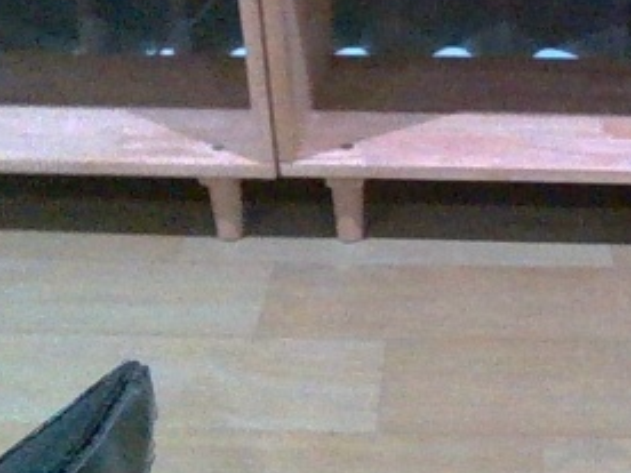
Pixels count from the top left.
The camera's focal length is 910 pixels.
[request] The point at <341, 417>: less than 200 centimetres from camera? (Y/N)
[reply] Y
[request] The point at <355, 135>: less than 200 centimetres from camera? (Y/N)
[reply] Y
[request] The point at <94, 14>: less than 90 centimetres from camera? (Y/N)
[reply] N
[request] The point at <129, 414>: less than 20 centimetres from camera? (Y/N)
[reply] Y
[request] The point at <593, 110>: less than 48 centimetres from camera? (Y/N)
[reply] N
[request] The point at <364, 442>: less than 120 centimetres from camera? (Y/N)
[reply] Y
